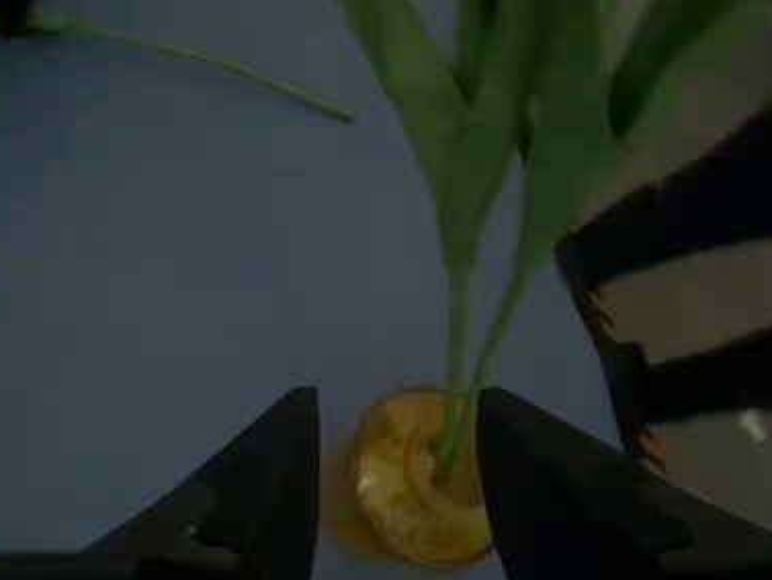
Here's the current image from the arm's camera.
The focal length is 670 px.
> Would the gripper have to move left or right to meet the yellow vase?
right
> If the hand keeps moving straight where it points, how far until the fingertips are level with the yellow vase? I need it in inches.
4.7
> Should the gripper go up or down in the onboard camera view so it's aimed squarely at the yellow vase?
down
